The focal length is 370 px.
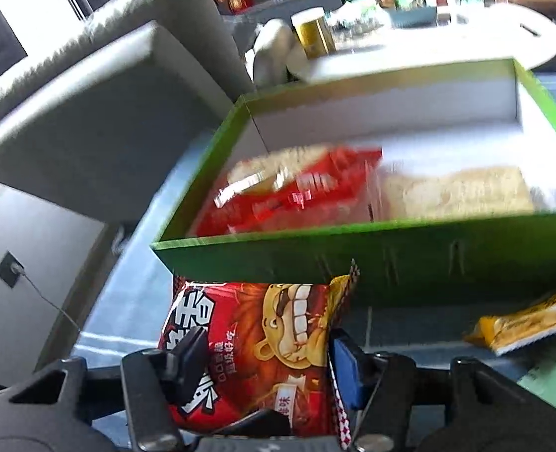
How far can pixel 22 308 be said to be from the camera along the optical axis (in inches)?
36.51

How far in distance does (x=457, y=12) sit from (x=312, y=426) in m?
1.159

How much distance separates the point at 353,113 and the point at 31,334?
1.122 meters

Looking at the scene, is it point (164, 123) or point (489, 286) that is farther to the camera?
point (164, 123)

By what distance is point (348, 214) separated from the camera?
0.704 feet

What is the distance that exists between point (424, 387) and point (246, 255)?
0.473 feet

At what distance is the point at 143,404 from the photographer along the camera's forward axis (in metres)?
0.066

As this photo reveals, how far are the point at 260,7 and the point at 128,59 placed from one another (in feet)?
6.489

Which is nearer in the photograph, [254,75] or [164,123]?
[164,123]

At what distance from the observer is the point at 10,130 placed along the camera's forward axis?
534mm

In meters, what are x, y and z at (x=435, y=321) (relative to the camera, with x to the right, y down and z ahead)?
(0.092, 0.054, 0.196)

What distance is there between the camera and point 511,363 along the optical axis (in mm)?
158

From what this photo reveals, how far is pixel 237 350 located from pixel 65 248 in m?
1.262

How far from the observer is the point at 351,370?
9.3cm

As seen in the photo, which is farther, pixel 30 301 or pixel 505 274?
pixel 30 301

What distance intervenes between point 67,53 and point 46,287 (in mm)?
827

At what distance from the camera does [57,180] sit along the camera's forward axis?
697mm

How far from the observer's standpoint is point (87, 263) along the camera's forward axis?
123.4 cm

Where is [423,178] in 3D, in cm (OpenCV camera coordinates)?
(10.3, -3.5, 24.6)

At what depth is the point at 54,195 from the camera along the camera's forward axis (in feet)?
2.491

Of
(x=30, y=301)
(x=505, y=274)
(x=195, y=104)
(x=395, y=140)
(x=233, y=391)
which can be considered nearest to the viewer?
(x=233, y=391)

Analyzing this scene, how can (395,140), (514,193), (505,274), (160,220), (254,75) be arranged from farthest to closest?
(254,75), (160,220), (395,140), (514,193), (505,274)

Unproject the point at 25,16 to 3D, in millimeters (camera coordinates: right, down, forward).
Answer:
(-1088, -946, 1141)
